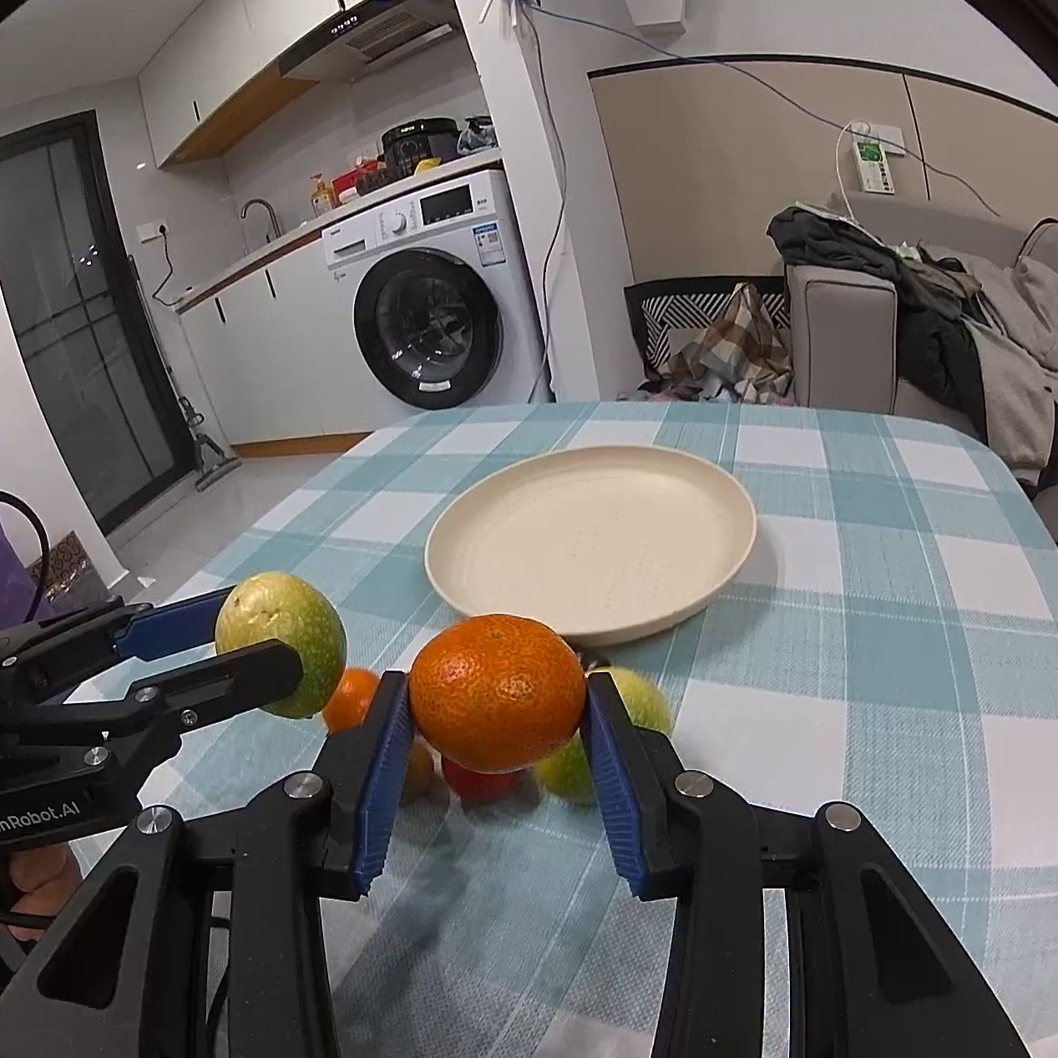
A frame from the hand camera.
Question: need width of the orange at <497, 685>
No need to be exact. Tell me briefly.
Answer: 39 millimetres

Question: Report the depth value at the cream plate. No need to be exact. Tell me briefly.
Answer: Roughly 301 millimetres.

Question: The washing machine — depth? No need to be exact. Tell me briefly.
Answer: 1314 millimetres, roughly.

Question: depth from camera for the orange at <497, 685>
No need to be exact. Tell me briefly.
Answer: Roughly 104 millimetres from the viewpoint.

